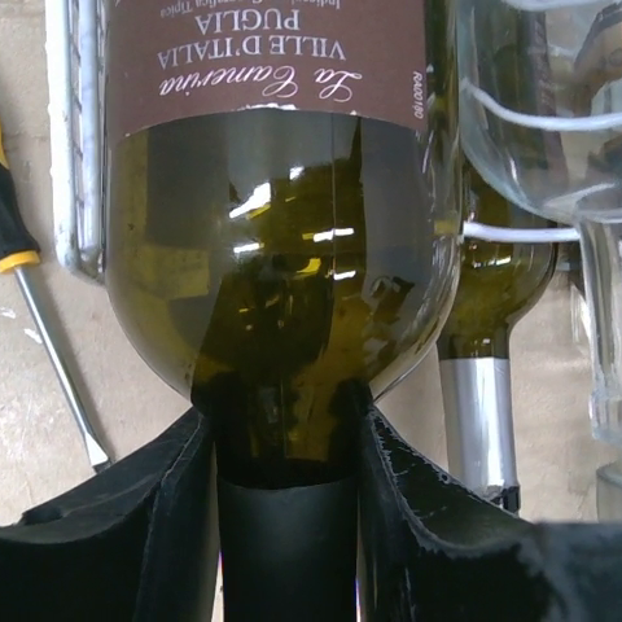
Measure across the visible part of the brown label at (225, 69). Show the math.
Actual size: about 5.6 cm
Edges: (106, 69), (424, 69)
Size in the image = 424 - 106 = 318 px
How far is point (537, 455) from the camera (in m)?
0.290
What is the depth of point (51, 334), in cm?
24.2
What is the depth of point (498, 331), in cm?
22.7
